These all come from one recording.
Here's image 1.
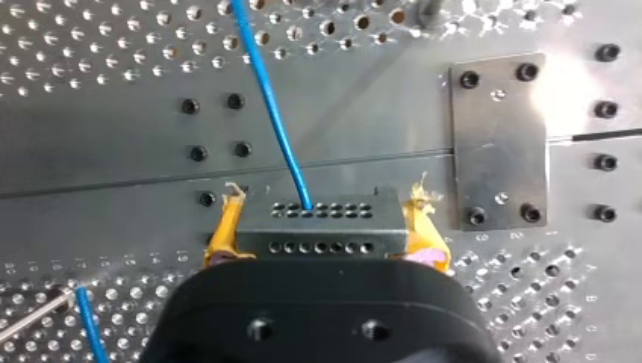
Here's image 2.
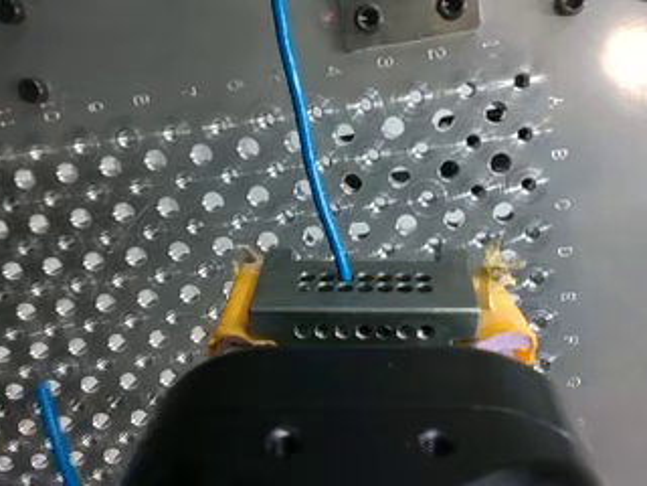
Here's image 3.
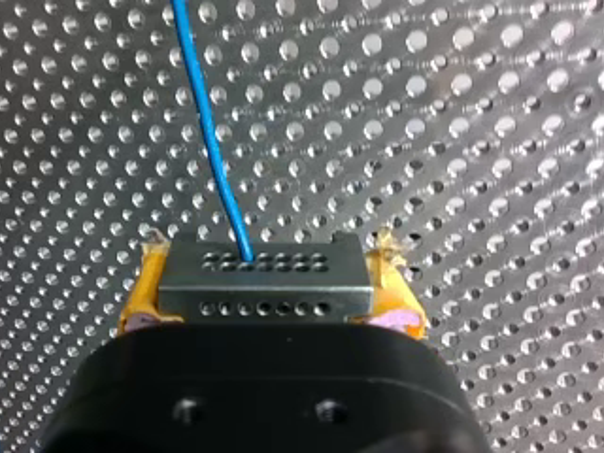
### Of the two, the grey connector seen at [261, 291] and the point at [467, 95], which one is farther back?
The point at [467, 95]

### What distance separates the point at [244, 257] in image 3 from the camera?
About 122 millimetres

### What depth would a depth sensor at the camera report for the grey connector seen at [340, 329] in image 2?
About 115 millimetres

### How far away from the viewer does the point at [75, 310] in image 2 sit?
About 288 millimetres

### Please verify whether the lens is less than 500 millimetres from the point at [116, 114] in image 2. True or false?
True

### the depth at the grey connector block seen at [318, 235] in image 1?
About 112 millimetres

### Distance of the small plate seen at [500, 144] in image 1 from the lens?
About 264 millimetres

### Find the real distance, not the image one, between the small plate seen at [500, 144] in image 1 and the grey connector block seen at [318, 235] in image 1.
About 189 millimetres

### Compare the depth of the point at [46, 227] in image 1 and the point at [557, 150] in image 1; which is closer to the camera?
The point at [557, 150] in image 1

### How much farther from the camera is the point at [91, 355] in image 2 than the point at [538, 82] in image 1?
41 millimetres

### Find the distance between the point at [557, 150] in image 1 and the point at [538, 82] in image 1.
About 41 millimetres

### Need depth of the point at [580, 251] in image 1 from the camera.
About 274 millimetres

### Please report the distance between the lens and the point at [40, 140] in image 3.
About 334 millimetres

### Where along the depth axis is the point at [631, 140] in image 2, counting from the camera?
About 227 millimetres

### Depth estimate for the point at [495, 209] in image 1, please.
About 273 millimetres

